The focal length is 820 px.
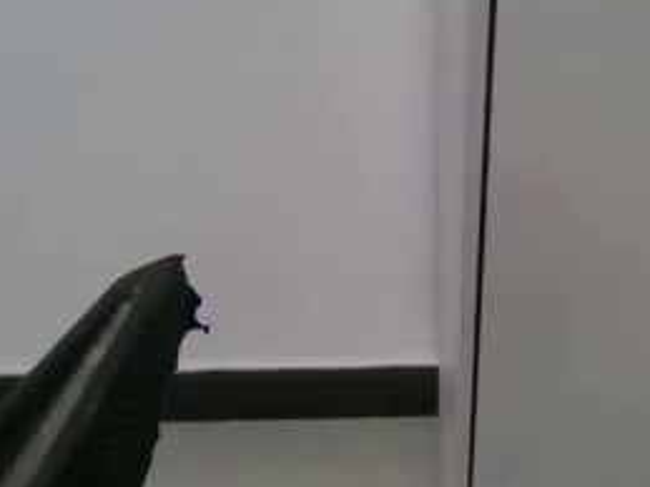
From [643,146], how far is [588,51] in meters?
0.066

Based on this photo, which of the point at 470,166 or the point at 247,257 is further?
the point at 247,257

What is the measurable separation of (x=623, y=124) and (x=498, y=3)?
0.097 metres

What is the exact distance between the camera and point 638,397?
0.540 m

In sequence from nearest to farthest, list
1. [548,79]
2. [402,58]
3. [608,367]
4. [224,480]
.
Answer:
1. [548,79]
2. [608,367]
3. [402,58]
4. [224,480]

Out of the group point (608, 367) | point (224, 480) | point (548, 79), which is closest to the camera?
point (548, 79)

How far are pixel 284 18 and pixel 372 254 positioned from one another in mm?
243

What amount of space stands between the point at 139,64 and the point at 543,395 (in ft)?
1.467

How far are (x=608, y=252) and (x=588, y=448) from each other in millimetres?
176

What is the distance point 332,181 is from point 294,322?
0.572 feet

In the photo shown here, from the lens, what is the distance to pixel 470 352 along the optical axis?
51.8 centimetres

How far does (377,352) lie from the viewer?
89.6 cm

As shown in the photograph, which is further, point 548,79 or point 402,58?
point 402,58

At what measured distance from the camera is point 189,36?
0.727m

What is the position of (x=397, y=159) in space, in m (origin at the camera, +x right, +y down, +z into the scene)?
(0.069, -0.077, 0.770)

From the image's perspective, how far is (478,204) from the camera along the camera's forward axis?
0.456 meters

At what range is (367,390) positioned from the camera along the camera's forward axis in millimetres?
911

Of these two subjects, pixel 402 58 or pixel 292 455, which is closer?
pixel 402 58

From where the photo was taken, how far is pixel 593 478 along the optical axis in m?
0.588

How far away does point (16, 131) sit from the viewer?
0.784m

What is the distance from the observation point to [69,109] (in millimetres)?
771

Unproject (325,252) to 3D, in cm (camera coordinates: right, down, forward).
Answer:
(0.2, 1.0, 83.0)

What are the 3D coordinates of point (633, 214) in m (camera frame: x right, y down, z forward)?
(0.178, -0.017, 0.457)
